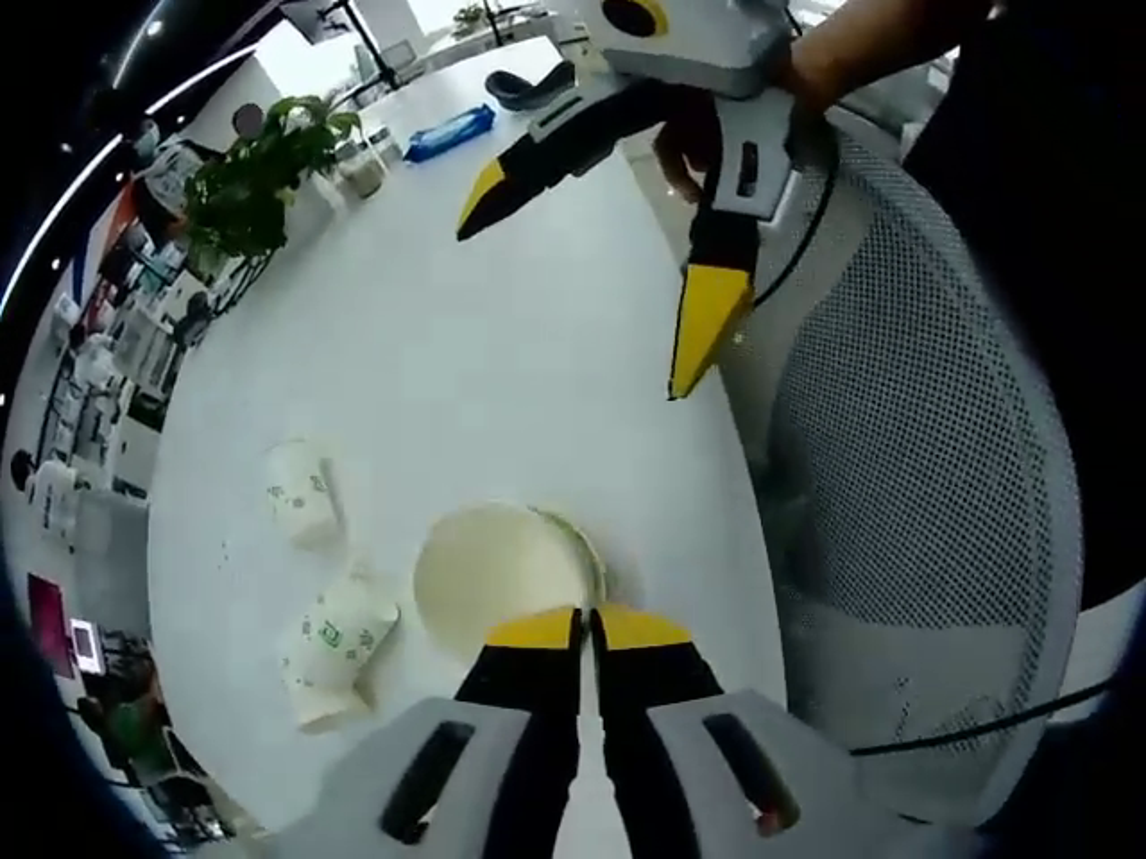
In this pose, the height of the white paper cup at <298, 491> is 6.4 centimeters.
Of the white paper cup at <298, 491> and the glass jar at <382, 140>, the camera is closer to the white paper cup.
